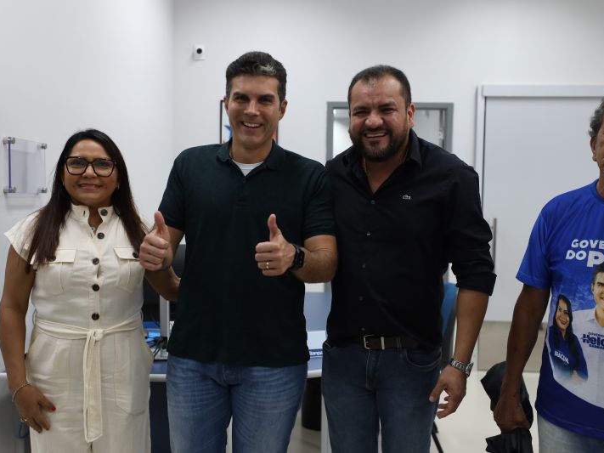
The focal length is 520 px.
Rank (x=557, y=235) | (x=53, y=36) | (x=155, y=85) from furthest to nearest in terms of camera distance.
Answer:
(x=155, y=85)
(x=53, y=36)
(x=557, y=235)

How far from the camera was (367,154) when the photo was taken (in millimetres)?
1607

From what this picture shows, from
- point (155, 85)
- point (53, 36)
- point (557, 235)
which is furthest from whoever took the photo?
point (155, 85)

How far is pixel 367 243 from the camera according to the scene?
1607 mm

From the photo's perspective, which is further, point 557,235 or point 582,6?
point 582,6

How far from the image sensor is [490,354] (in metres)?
4.61

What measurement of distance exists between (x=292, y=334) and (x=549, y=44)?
416 centimetres

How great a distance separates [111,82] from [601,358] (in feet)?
9.81

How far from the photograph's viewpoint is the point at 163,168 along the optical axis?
175 inches

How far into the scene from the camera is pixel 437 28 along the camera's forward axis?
456cm

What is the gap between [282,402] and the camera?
1.52 meters

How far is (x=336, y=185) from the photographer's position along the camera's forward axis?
1.70 metres

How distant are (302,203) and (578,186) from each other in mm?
3766

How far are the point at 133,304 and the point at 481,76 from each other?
3911mm

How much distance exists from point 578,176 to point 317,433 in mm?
3144

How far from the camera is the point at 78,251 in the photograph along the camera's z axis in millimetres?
1592

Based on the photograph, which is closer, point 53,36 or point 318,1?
point 53,36

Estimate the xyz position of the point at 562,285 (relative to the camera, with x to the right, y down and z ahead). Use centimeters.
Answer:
(71, 16, 141)

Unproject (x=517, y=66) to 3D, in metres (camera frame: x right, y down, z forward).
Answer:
(1.89, -1.40, 4.54)

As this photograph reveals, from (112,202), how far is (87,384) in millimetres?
581

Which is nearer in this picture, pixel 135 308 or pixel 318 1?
pixel 135 308

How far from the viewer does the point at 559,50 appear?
4517 millimetres

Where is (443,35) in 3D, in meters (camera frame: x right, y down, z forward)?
(1.25, -1.68, 4.56)
